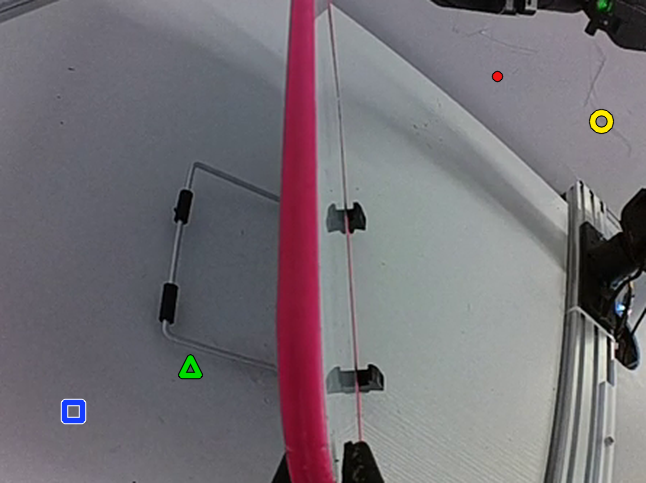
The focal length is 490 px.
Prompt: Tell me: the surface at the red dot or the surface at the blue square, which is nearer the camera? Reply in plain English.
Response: Of the surface at the red dot and the surface at the blue square, nearest the camera position is the surface at the blue square.

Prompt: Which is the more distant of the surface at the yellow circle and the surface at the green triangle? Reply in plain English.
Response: When the surface at the yellow circle and the surface at the green triangle are compared by camera distance, the farther is the surface at the yellow circle.

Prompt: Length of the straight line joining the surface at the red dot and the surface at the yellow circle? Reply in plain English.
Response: The surface at the red dot and the surface at the yellow circle sit about 7.5 inches from each other.

